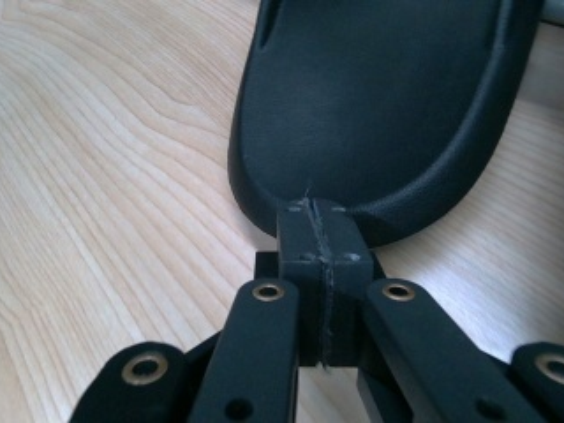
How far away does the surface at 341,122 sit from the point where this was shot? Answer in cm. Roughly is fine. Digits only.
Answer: 12
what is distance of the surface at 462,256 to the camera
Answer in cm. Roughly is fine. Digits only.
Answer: 12
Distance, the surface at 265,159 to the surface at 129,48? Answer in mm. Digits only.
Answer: 154
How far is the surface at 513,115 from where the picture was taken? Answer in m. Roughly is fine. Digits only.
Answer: 0.13
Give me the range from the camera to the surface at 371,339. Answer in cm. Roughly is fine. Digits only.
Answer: 7
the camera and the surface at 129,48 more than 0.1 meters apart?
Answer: yes
